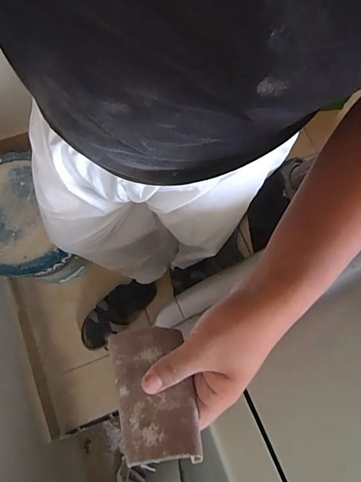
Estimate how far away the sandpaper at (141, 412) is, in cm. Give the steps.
Edge pixels: (145, 327), (165, 461)
Actual span: about 10.7 cm
Span in the image = sqrt((165 - 145)^2 + (461 - 327)^2) = 135 px
Focal length: about 380 px
Distance from the camera = focal length * actual span / span in the image = 380 * 10.7 / 135 = 30.1 cm
